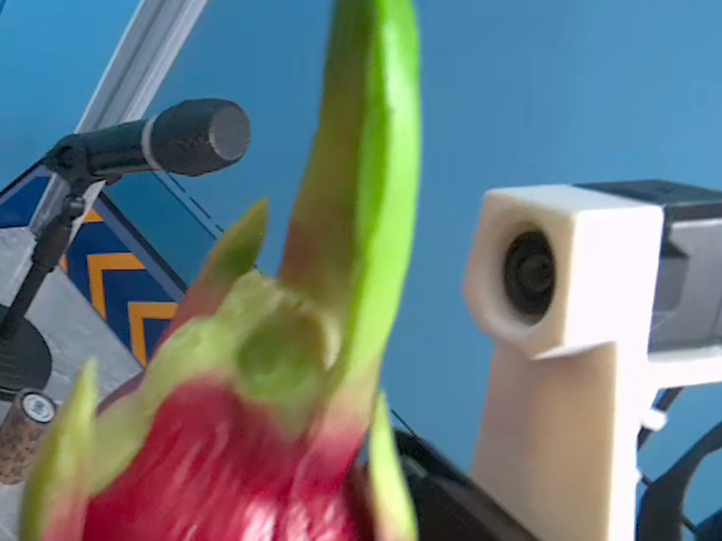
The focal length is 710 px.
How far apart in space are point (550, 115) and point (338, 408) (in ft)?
1.990

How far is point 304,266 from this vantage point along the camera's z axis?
127mm

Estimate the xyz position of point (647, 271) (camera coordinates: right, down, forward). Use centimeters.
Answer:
(5.5, 0.2, 17.4)

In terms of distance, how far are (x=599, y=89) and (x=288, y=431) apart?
610mm

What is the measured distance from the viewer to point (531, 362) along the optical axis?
193 mm

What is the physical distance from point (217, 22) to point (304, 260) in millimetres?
720

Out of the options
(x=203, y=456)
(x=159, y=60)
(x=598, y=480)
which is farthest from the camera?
(x=159, y=60)

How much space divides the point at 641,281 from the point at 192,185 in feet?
2.282

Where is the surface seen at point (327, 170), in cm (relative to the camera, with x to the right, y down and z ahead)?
(-0.6, -1.5, 12.1)

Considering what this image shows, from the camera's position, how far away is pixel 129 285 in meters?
0.858

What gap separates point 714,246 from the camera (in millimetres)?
181

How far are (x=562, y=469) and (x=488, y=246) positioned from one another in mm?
52

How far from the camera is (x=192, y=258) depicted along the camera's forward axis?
82.4 cm

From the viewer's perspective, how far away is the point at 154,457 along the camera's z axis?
0.410 ft

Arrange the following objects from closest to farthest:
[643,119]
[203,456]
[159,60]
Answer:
1. [203,456]
2. [643,119]
3. [159,60]

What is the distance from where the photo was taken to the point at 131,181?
0.845 metres

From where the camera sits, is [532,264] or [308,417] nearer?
[308,417]

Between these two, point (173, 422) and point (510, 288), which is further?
point (510, 288)

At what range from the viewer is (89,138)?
537 mm

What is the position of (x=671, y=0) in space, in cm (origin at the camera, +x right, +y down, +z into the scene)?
(21.5, -18.4, 66.8)

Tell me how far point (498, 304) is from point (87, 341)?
643 millimetres

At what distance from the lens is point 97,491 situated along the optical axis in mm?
123

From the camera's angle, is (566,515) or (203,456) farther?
(566,515)
